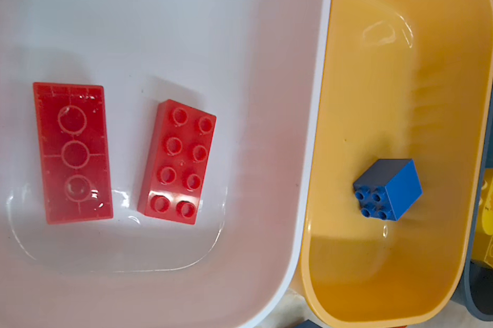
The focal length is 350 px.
**Measure the width of the blue cube brick at <387, 186> from the image.
[A] 1 centimetre
[B] 11 centimetres
[C] 2 centimetres
[D] 5 centimetres**
[D]

**For this image, determine the depth of the white tub at <156, 0>.
[A] 46 centimetres
[B] 21 centimetres**
[B]

**From where this photo was taken, how far away is the blue cube brick at <387, 186>?
[A] 27 centimetres
[B] 59 centimetres
[C] 129 centimetres
[D] 279 centimetres**
[A]

**Depth estimate for the yellow tub at <412, 42>, please.
[A] 31 centimetres
[B] 13 centimetres
[C] 20 centimetres
[D] 9 centimetres**
[A]

